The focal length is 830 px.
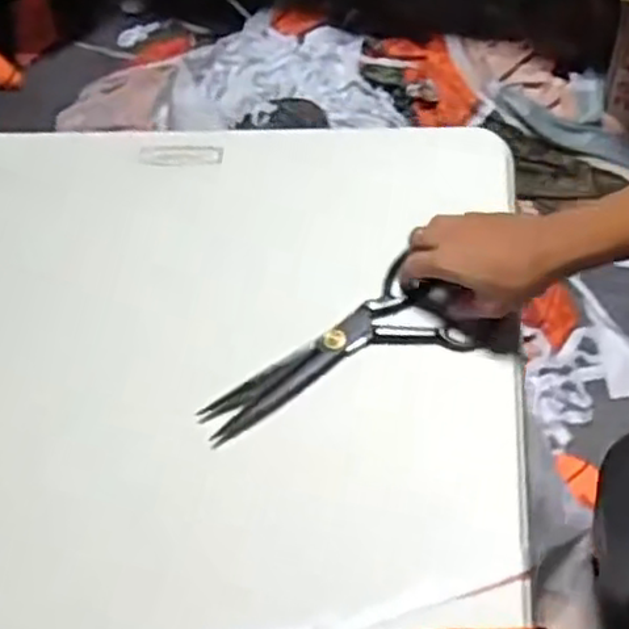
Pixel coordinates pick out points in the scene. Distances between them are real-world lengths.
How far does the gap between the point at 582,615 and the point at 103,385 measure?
2.362 ft

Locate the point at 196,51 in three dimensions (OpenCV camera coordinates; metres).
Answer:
(-0.234, -0.534, 1.677)

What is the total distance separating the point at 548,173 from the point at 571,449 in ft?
1.57

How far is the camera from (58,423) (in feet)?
2.50

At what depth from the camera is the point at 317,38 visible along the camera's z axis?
1.52 m

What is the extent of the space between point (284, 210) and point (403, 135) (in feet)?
0.41

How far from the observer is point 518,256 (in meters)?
0.56

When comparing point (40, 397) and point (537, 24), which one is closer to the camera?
point (40, 397)

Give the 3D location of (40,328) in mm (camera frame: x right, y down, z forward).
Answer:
(-228, 6, 772)

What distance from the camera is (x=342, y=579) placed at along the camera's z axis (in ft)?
2.34

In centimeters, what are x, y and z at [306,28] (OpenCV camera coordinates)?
(-1.5, -54.3, 153.4)

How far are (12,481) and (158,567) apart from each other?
0.454ft

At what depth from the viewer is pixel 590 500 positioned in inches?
51.03

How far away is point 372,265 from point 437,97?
82.4 cm

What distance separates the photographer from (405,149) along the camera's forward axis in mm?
693

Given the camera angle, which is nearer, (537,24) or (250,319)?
(250,319)

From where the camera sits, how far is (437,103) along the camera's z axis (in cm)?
143.4

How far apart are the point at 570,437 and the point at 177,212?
2.781ft

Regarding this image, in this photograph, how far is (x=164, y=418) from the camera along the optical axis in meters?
0.76

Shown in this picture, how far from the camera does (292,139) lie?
740 millimetres
